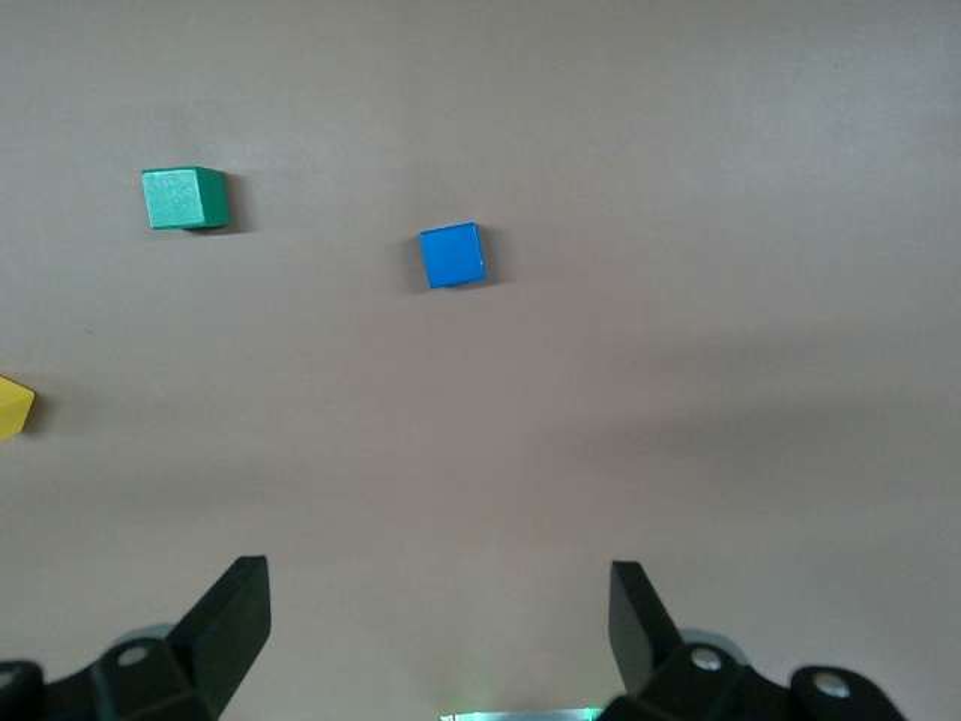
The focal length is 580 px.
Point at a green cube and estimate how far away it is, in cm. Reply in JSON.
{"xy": [185, 196], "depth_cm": 49.4}
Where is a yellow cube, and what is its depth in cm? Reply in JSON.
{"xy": [15, 397], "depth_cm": 56.0}
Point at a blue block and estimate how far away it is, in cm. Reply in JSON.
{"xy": [452, 248], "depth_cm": 50.5}
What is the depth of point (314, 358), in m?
0.57
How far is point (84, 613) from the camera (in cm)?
63.7
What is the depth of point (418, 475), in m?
0.60
